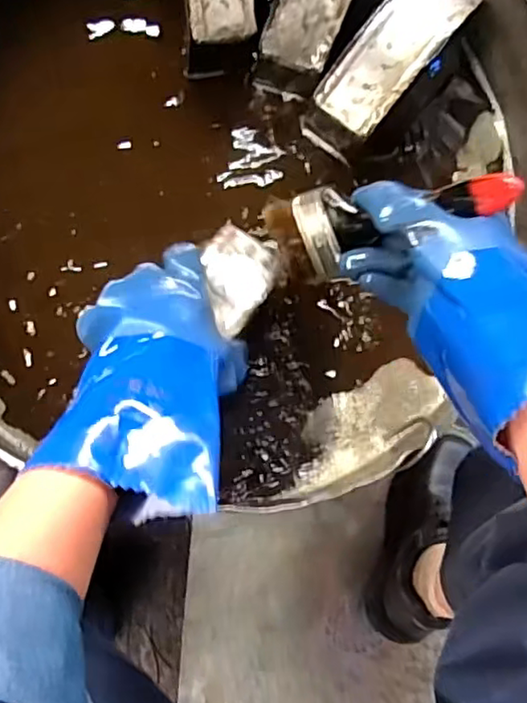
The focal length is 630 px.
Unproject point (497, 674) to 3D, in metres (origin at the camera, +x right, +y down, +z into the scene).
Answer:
(0.152, 0.213, 0.419)

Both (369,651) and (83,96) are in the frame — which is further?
(369,651)

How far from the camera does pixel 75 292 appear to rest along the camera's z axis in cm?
52.6

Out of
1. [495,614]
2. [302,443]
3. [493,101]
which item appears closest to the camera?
[495,614]

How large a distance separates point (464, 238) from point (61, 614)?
1.026 ft

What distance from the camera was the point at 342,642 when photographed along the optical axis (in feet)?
2.576

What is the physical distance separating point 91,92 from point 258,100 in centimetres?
15.1

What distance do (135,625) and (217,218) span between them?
1.674 feet

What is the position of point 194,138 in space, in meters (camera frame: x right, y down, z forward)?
(-0.065, -0.189, 0.575)

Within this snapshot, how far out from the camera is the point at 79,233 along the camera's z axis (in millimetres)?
541

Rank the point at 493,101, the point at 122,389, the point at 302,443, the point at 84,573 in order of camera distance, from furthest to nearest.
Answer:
the point at 493,101
the point at 302,443
the point at 122,389
the point at 84,573

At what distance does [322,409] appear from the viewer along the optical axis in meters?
0.552

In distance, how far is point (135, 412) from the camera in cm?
35.1

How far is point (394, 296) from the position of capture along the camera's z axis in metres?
0.477

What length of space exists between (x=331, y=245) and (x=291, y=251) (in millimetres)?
36

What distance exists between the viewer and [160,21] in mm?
613

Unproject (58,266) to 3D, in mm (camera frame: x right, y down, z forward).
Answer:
(-177, -72, 528)

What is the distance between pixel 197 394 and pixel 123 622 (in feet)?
1.656

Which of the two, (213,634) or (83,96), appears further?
(213,634)

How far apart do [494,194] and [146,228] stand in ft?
0.919

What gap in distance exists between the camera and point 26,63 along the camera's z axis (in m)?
0.571

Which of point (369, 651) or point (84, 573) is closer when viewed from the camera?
point (84, 573)

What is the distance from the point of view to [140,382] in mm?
364
